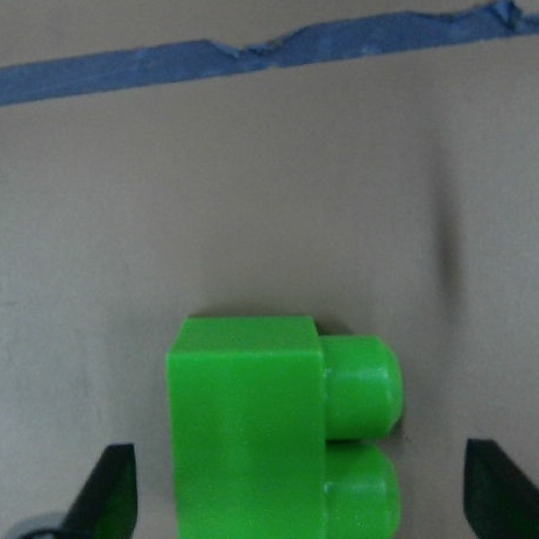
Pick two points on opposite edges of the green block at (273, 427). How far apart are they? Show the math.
Actual span ≈ 5.6 cm
Opposite edges: (172, 427), (390, 427)
Span in the image = 390 - 172 = 218 px
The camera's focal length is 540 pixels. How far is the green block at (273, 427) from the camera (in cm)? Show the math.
Distance from the camera = focal length × actual span / span in the image = 540 × 5.6 / 218 = 13.9 cm
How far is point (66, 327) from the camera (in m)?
0.161
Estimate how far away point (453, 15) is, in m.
0.143
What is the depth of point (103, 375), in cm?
16.4
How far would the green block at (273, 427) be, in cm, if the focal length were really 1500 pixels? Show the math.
Distance from the camera = focal length × actual span / span in the image = 1500 × 5.6 / 218 = 38.5 cm
